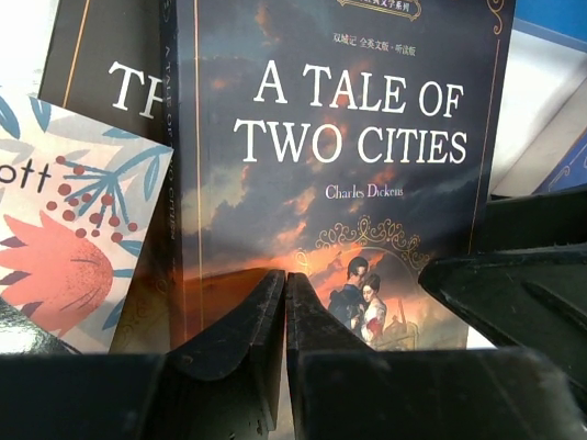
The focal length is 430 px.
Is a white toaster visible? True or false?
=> False
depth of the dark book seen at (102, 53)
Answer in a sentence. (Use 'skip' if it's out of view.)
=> It's roughly 129 mm from the lens.
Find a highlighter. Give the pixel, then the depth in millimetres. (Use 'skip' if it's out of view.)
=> skip
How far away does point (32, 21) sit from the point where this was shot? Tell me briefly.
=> 126 mm.
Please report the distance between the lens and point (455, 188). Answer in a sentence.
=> It's about 188 mm away.
